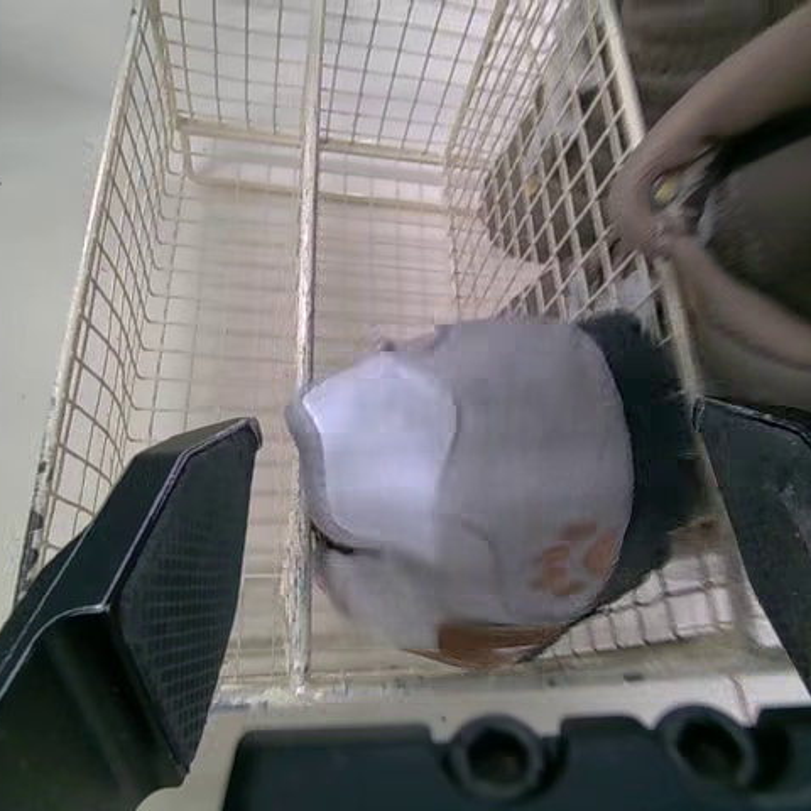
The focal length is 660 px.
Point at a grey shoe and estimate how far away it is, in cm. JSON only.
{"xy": [468, 490], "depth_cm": 9.6}
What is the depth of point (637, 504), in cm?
10.8
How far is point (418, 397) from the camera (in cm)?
10.0
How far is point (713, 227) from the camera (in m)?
0.116
